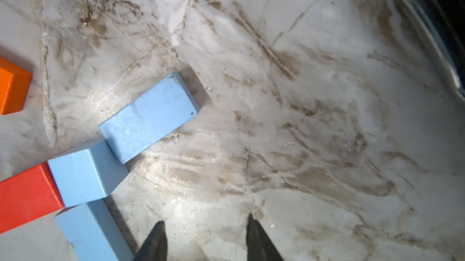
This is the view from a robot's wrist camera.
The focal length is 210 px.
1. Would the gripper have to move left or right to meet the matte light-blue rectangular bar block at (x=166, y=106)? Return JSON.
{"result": "left"}
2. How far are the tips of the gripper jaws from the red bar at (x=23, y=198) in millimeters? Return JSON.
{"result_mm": 121}
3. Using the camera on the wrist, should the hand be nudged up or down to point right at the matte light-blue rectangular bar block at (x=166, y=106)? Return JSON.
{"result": "up"}
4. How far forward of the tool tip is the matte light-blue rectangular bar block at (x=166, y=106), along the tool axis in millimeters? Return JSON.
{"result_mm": 56}
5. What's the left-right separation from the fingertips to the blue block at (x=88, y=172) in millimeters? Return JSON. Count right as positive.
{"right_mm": -71}
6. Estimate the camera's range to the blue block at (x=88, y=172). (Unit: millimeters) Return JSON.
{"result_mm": 126}
